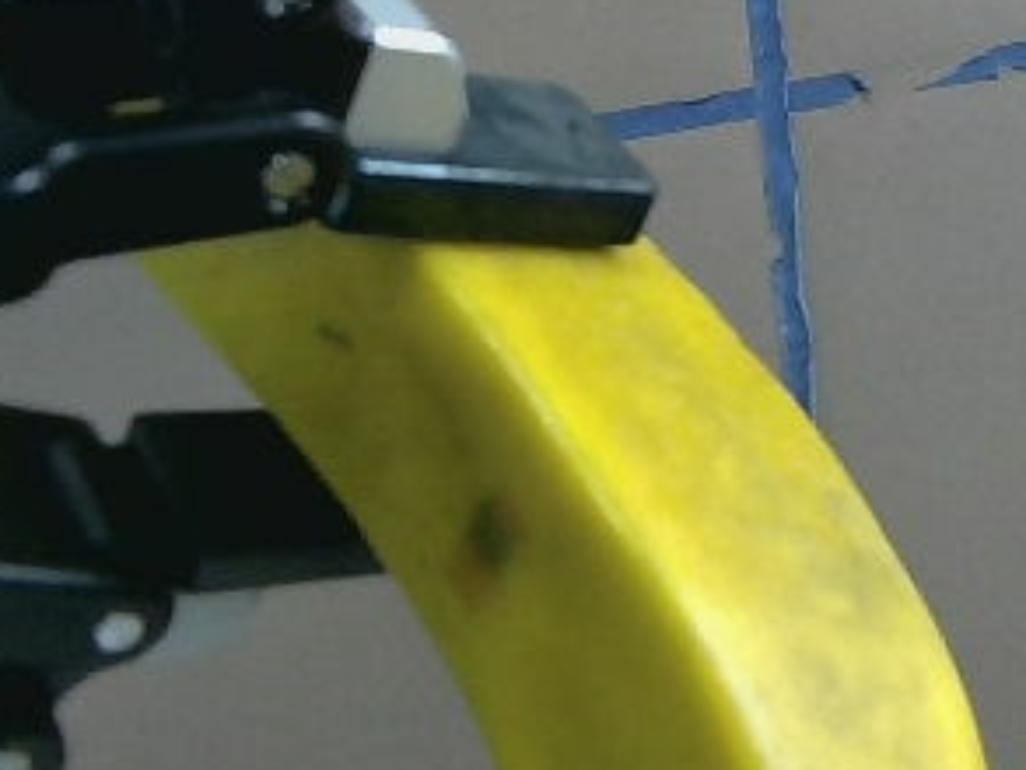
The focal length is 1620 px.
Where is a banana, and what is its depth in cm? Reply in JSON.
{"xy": [691, 642], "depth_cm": 11.7}
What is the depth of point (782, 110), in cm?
43.9
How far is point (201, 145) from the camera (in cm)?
12.2
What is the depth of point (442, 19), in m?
0.482
